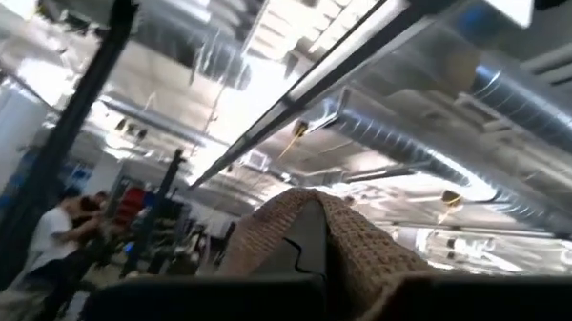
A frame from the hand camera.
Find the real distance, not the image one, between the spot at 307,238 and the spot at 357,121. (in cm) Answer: approx 296.7cm
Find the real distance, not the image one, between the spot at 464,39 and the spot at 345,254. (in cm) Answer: approx 212.7cm
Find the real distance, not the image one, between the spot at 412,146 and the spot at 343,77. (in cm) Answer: approx 177.6cm
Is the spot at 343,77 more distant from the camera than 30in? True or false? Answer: true
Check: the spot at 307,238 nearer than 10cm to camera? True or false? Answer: true
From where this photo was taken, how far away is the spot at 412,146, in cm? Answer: 304.3cm from the camera.
